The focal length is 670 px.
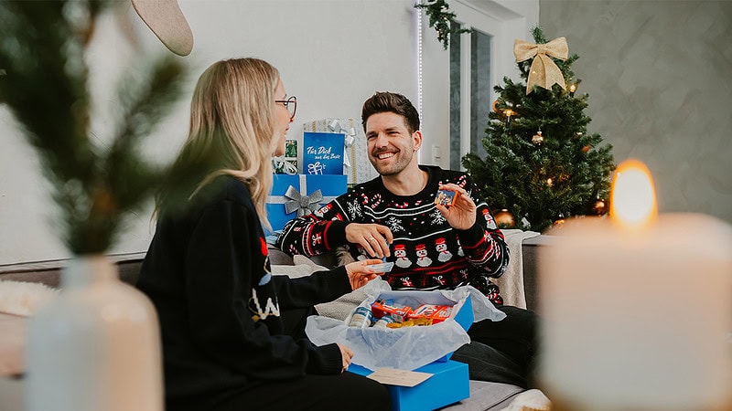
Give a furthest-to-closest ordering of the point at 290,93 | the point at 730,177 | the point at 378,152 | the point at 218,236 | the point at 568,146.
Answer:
the point at 730,177
the point at 568,146
the point at 290,93
the point at 378,152
the point at 218,236

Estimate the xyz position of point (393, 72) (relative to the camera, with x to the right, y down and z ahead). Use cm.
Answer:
(14, -67, 336)

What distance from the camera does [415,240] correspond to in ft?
6.99

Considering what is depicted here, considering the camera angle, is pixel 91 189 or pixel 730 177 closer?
pixel 91 189

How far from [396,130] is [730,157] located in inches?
109

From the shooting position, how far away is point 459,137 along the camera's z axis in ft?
13.5

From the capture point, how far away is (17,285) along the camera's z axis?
3.58 ft

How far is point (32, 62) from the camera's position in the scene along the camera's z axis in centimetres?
25

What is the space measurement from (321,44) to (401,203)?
40.2 inches

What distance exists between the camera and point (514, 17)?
4.52m

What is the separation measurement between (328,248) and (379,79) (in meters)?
1.41

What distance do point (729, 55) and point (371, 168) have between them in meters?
2.50

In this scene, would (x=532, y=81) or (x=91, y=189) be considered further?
(x=532, y=81)

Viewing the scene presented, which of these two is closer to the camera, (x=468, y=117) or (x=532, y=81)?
(x=532, y=81)

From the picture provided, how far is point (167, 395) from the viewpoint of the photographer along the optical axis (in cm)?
106

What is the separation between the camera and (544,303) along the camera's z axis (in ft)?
0.75

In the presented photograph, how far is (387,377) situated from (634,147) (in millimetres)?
3483

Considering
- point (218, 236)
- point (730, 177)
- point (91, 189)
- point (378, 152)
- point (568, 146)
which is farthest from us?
point (730, 177)

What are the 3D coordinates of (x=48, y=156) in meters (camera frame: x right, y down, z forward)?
(-0.12, -0.02, 0.26)

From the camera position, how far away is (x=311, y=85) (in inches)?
112

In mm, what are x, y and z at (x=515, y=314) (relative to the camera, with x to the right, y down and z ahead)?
(452, 331, 2025)

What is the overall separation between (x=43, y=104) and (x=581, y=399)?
0.71 ft

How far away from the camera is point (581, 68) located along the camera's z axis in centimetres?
455
